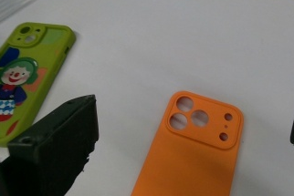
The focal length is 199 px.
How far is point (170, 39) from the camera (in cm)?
25.4
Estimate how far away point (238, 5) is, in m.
0.285
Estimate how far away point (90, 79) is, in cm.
22.6
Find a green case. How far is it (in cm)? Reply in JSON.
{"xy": [17, 77], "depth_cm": 21.6}
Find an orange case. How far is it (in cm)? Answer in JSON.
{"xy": [191, 155], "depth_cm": 17.3}
